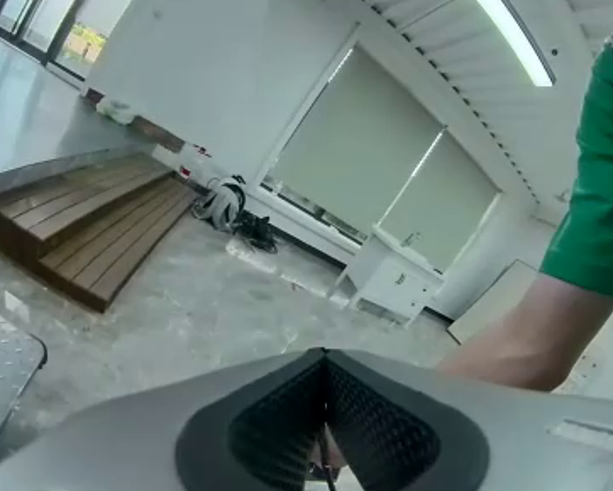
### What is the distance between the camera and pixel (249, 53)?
2.32 meters.

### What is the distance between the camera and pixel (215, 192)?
2.36 meters.

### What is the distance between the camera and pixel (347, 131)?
2.99 meters.

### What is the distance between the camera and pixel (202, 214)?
2.36 meters.

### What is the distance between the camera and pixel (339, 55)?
2.45 meters.

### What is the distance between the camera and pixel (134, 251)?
1.26 meters.

